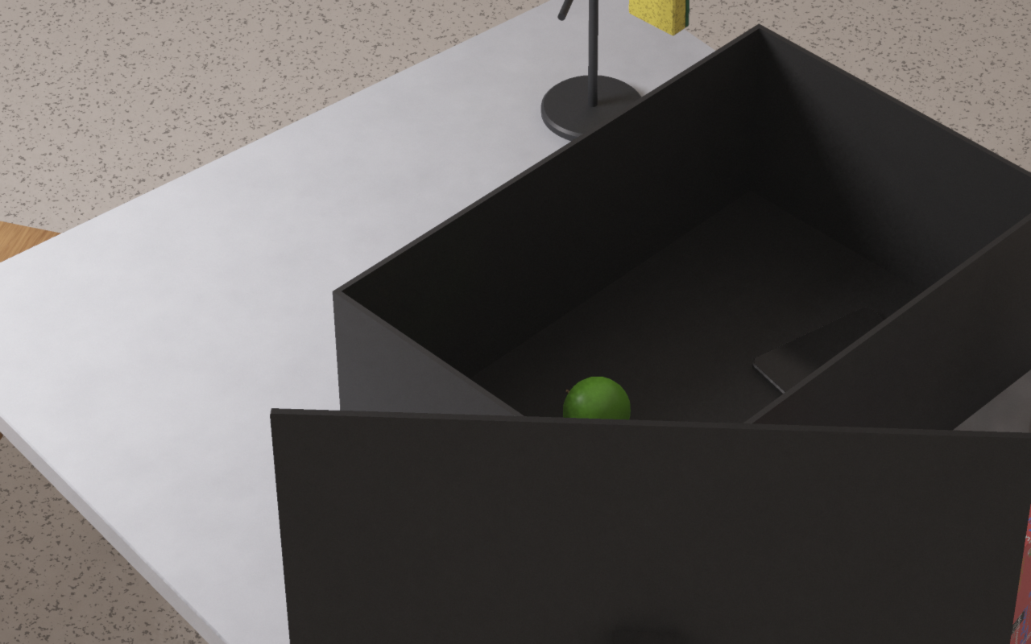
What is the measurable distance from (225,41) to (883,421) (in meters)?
1.929

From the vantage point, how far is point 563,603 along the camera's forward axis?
2.362 metres

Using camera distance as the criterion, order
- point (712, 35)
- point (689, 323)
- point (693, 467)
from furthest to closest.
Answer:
point (712, 35), point (689, 323), point (693, 467)

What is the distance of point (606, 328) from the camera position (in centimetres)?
306.9

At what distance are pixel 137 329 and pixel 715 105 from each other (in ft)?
2.117

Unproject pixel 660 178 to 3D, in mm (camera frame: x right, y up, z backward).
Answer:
(150, 150, -3093)

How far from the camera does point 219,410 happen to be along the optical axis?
9.796ft

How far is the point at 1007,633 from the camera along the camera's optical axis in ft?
7.731

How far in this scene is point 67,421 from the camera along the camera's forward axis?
2.975 m

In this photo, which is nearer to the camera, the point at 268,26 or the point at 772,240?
the point at 772,240

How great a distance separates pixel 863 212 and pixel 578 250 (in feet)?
1.018

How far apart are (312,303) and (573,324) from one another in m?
0.275

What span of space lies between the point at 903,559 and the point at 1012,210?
72.9 centimetres

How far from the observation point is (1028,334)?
2975mm

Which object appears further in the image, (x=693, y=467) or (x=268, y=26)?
(x=268, y=26)

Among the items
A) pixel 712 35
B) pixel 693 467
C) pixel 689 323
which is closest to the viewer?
pixel 693 467

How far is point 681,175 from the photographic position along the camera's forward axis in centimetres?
312.0

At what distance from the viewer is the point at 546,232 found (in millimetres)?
2987

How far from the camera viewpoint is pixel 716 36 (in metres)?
4.511

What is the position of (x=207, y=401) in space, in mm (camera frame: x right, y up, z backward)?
(-311, -80, -2996)

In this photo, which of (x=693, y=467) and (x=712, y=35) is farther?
(x=712, y=35)

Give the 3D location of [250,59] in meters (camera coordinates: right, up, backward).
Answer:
(-0.400, 0.396, -4.479)

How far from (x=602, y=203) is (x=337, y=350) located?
0.361 metres
